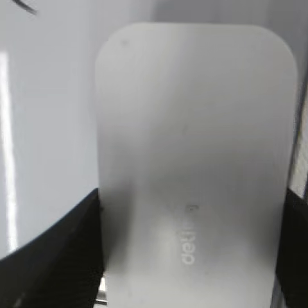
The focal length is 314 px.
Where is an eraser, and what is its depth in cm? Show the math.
Position in the image: (194, 128)
Edges: (99, 165), (288, 165)
Span in the image = 288 - 99 = 189 px
True span: about 5.9 cm
Distance = focal length * true span / span in the image = 314 * 5.9 / 189 = 9.8 cm
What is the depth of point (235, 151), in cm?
9.5
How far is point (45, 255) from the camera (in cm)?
7.5
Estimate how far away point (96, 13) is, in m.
0.163
